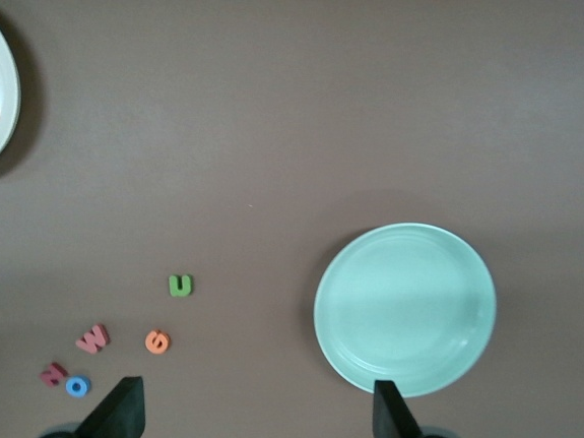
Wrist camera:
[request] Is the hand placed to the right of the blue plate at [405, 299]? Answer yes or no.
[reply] No.
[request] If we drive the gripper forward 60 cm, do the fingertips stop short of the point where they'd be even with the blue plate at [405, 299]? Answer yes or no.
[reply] No.
